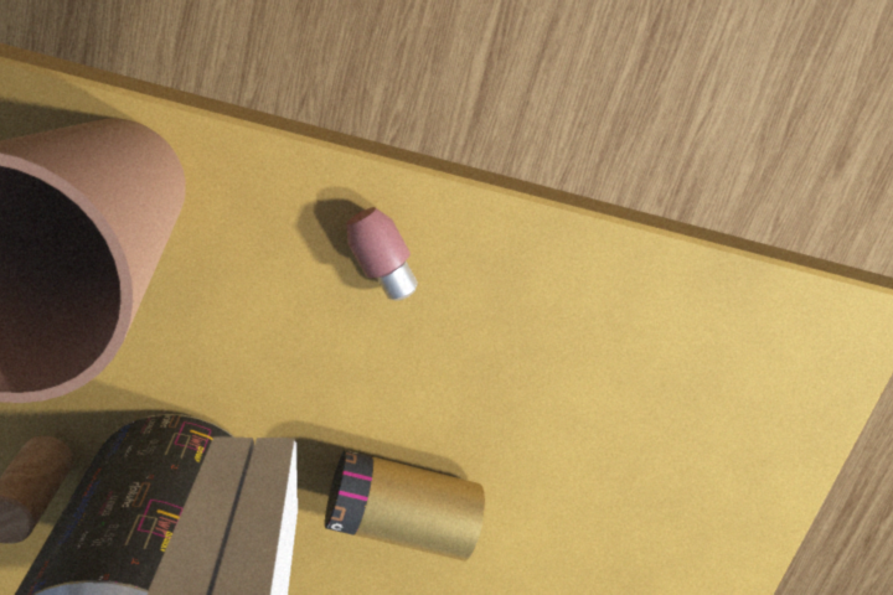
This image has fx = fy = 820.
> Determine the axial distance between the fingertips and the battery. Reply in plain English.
148 mm along the approach axis.
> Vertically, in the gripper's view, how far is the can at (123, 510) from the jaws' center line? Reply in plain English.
Jog 87 mm down.
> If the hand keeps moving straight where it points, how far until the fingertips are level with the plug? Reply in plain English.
160 mm forward.
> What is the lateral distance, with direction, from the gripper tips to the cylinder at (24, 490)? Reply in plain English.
I'd say 115 mm left.
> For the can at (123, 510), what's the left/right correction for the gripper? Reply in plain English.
Close to 67 mm left.
